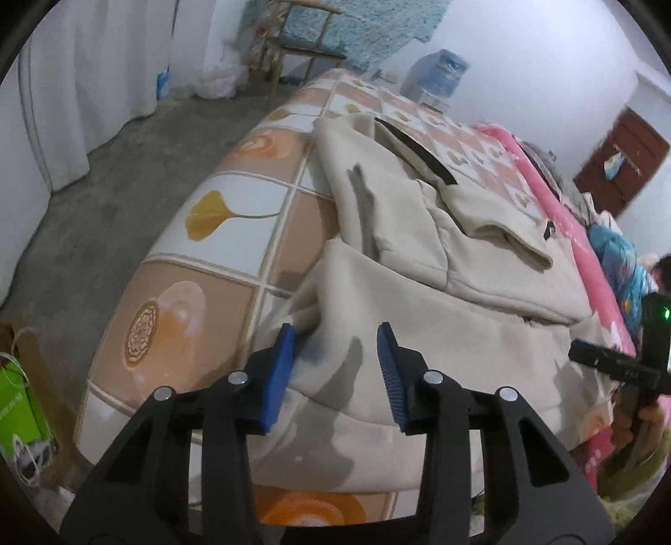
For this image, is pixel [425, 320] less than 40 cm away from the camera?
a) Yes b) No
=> a)
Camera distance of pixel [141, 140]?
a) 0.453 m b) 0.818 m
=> b)
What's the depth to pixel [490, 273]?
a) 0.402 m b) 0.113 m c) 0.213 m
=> c)
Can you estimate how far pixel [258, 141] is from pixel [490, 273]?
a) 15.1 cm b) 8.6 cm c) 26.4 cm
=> c)
